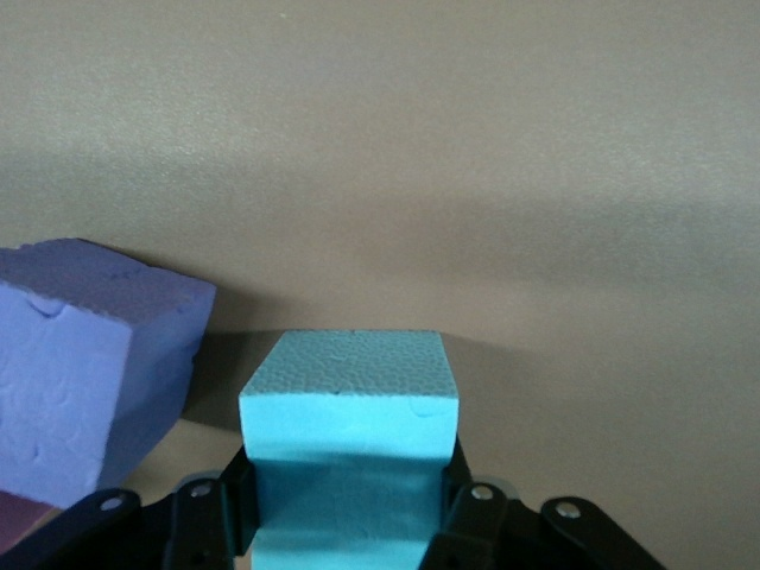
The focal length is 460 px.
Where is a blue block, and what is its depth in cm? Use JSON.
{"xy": [101, 329], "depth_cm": 12.1}
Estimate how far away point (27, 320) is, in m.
0.120
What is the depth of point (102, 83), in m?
0.160
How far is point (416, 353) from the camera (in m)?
0.153
